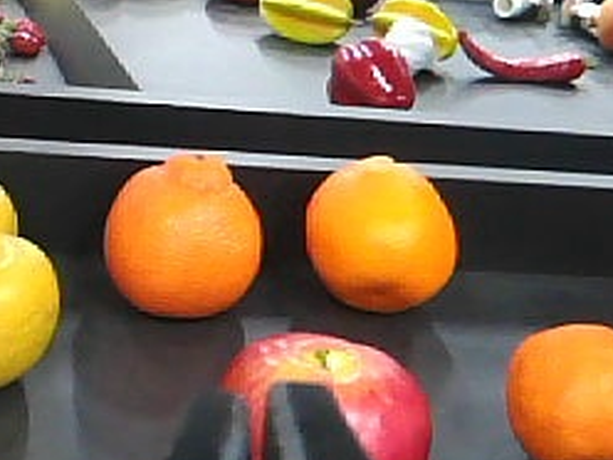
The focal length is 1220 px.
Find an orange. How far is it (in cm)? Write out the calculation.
Location: (184, 233)
Opposite edges: (184, 154), (184, 317)
Size in the image = 317 − 154 = 163 px
Actual size ≈ 9.6 cm
Depth = focal length × actual size ÷ size in the image = 1220 × 9.6 ÷ 163 = 71.9 cm
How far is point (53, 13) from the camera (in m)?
1.244
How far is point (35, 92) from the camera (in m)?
0.860
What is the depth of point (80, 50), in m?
1.154
